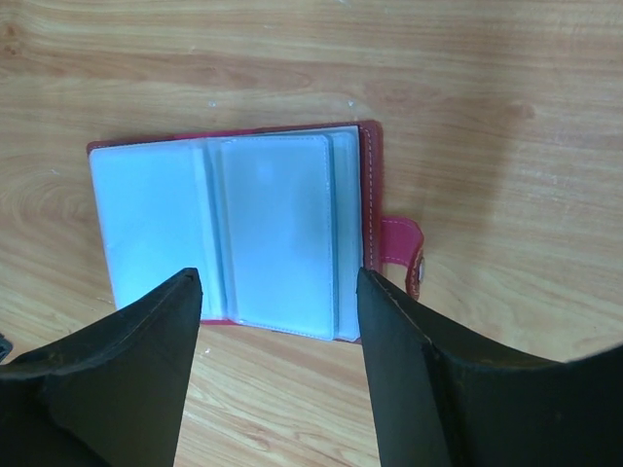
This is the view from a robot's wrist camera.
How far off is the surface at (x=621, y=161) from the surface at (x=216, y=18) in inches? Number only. 6.7
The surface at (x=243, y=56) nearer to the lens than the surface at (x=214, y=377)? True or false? True
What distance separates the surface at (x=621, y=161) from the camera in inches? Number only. 6.0
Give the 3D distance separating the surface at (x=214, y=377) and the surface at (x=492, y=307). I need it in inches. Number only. 6.3
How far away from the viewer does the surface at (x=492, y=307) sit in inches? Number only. 7.1
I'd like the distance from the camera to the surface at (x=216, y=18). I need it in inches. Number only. 7.4
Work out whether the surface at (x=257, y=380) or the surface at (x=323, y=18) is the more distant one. surface at (x=257, y=380)
